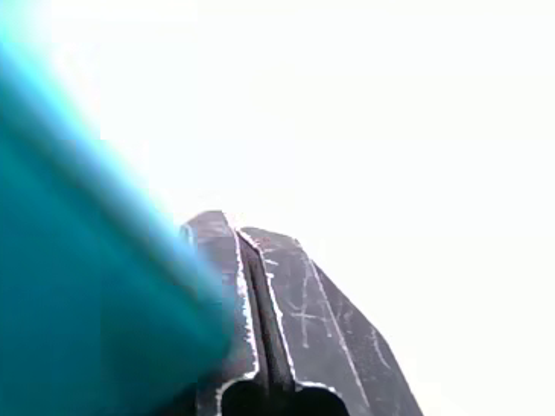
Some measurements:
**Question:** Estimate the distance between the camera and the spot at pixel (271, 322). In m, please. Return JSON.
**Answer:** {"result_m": 0.069}

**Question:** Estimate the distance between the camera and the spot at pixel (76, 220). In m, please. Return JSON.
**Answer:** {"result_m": 0.060}

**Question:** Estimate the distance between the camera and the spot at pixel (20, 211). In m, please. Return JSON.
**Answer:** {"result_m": 0.059}

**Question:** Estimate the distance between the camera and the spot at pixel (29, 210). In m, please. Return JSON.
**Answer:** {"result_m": 0.059}

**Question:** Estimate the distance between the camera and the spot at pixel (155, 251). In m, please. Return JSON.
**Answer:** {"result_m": 0.060}

